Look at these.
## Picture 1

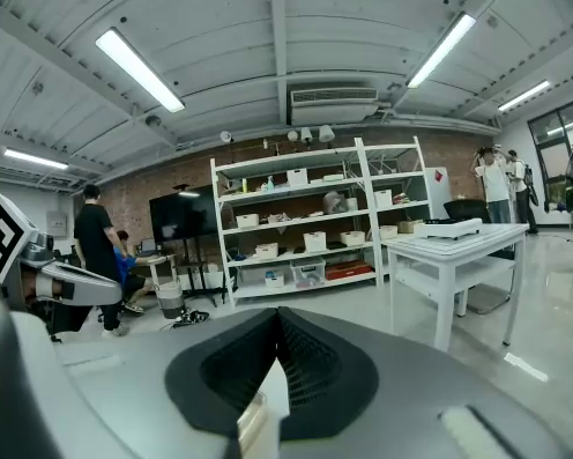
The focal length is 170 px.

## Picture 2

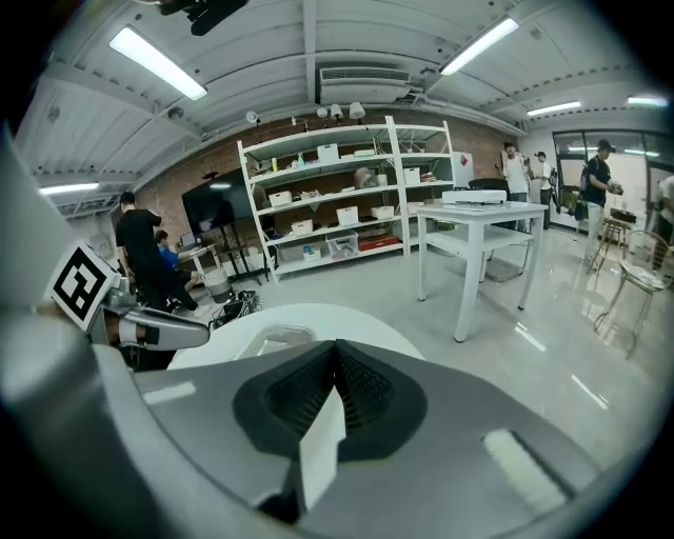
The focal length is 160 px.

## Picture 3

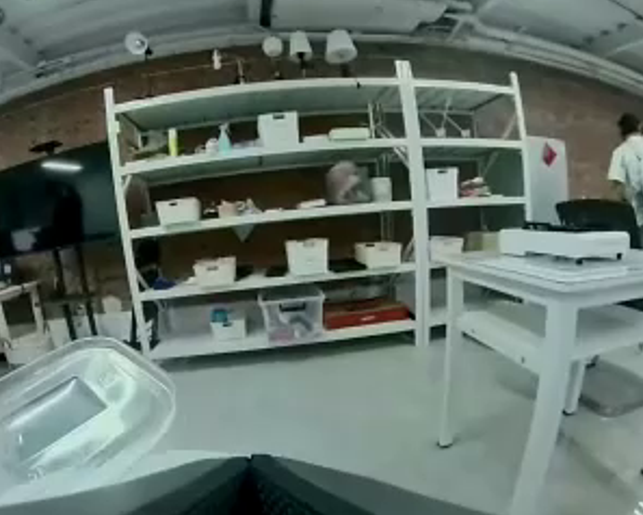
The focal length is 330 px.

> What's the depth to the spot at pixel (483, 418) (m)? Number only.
1.38
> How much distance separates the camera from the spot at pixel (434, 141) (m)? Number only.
2.23
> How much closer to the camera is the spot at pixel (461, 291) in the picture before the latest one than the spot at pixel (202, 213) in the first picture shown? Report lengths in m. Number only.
1.11
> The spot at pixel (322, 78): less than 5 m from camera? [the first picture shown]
yes
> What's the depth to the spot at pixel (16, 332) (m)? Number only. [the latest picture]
2.11
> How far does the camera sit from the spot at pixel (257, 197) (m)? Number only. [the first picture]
2.22
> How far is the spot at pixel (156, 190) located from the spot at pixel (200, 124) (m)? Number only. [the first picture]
1.44
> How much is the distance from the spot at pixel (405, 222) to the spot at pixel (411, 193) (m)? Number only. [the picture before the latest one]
0.83
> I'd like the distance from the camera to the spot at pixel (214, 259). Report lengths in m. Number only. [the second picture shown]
2.41
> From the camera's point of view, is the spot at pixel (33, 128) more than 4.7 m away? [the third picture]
no
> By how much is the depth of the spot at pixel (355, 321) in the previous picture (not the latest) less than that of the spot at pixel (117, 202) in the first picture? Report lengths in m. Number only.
2.40
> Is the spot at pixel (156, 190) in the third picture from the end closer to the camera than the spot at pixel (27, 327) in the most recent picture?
no
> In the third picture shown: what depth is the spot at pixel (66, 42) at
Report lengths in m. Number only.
2.07
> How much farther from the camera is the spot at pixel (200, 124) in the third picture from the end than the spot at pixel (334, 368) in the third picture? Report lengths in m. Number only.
0.42
